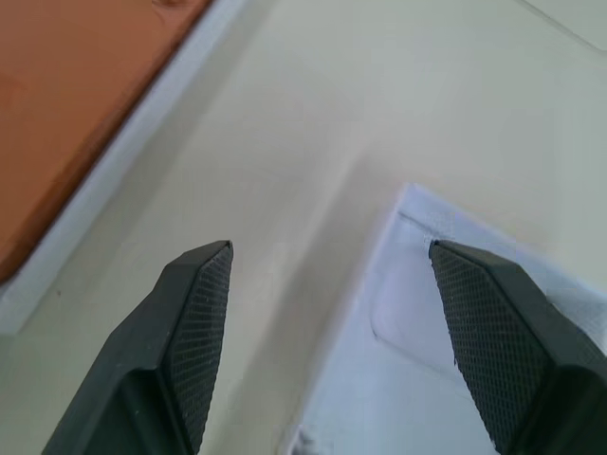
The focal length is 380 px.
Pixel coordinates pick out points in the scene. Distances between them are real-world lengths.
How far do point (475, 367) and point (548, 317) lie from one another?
0.02 meters

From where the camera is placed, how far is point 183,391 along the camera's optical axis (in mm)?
63

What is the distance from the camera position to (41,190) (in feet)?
0.37

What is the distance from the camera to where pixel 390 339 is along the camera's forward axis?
14.4 centimetres

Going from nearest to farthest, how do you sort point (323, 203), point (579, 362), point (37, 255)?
1. point (579, 362)
2. point (37, 255)
3. point (323, 203)

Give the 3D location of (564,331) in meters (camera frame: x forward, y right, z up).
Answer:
(0.061, 0.044, -0.017)

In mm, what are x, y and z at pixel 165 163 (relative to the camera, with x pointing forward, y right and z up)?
(145, -52, 25)

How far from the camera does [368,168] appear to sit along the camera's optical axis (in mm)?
166

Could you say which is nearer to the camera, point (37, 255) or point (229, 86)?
point (37, 255)

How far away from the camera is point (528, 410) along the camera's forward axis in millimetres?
62

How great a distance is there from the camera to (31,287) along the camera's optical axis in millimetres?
116

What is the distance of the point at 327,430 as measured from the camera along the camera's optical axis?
5.10 inches

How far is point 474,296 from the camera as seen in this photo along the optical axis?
79 millimetres

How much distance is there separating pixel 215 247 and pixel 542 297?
0.233 ft

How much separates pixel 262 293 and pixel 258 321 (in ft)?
0.04

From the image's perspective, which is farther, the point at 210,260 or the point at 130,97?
the point at 130,97

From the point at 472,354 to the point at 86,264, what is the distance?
0.12m

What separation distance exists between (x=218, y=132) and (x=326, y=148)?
0.05 m

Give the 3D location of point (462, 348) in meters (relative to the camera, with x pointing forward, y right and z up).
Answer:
(0.085, 0.037, -0.028)

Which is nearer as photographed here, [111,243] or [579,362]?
[579,362]

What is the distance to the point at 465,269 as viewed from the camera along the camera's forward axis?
84 mm

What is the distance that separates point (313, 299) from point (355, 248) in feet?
0.09

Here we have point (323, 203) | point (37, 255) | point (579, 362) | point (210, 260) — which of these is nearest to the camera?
point (579, 362)
